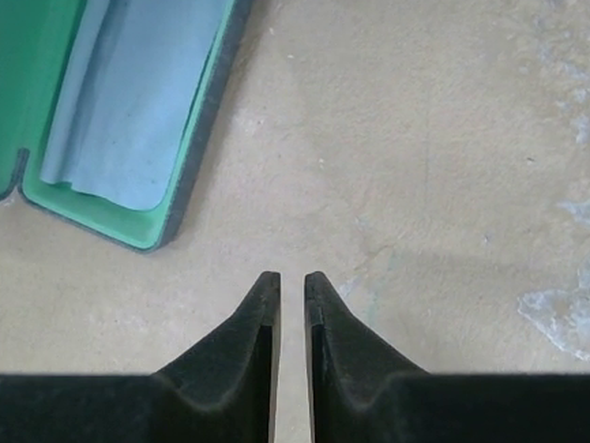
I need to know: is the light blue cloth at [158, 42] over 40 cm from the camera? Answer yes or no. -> no
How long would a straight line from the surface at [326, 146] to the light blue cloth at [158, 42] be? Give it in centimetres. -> 7.5 cm
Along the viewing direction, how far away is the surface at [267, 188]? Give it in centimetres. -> 21.1 cm
